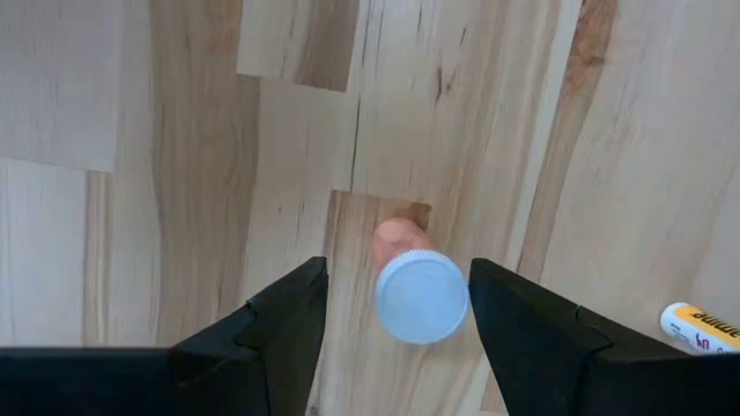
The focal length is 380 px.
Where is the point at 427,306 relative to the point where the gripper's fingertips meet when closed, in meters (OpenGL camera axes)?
(0.009, -0.014, -0.020)

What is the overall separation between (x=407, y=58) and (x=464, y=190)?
62 mm

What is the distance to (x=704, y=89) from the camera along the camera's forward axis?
0.16 metres

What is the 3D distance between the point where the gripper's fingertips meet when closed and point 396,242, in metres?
0.04

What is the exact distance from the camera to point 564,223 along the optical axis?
175 millimetres

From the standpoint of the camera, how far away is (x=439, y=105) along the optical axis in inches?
6.33

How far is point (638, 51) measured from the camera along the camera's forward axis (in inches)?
6.26

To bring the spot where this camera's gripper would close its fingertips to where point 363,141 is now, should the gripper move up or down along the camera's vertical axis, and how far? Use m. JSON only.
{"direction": "up", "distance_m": 0.049}

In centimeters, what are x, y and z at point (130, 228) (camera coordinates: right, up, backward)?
(-10.9, -0.8, -16.8)

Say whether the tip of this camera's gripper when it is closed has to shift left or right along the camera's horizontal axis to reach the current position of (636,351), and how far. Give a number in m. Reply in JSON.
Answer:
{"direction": "right", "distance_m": 0.031}

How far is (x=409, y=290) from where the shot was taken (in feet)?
0.42

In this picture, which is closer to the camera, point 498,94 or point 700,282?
point 498,94

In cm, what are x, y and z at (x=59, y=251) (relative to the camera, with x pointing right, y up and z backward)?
(-14.3, -1.8, -16.9)

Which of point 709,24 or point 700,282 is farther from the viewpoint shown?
point 700,282

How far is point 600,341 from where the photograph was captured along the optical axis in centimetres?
6.1

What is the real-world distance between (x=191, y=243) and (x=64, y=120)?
0.07 metres

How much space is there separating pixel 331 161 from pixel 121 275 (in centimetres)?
11.1

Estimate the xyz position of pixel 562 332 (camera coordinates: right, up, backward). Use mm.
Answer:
(33, -21, -65)

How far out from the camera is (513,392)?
82mm

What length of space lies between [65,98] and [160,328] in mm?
110

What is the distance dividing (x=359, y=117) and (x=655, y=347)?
0.422 feet

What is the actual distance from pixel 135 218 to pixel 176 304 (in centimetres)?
4.4

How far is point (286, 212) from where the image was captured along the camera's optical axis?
16.9 cm

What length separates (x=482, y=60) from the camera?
0.16 meters
